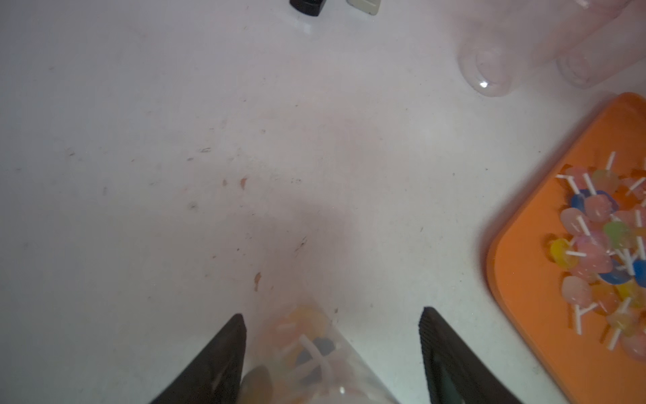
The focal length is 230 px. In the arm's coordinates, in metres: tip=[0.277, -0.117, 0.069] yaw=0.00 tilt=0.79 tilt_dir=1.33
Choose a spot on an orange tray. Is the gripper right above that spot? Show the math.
Orange tray: at (524, 280)
Where the gripper would land: (304, 306)
Gap right in the image ~ 0.176 m
Gap up in the image ~ 0.013 m
Image right, in the arm's axes = (cos(yaw), sin(yaw)) = (cos(0.00), sin(0.00)) = (1.000, 0.000)
Image up, in the arm's axes = (-sin(yaw), cos(yaw)) = (0.000, 1.000)
Move = gap right * image right + gap up * image up = 0.176 * (1.000, 0.000) + 0.013 * (0.000, 1.000) = (0.176, 0.013) m
Goal = tip + move = (0.277, -0.117) + (0.176, 0.013) = (0.453, -0.104) m
Length of the move = sqrt(0.176**2 + 0.013**2) = 0.176 m
Lined up (within 0.02 m)? 0.176 >= 0.02, so no
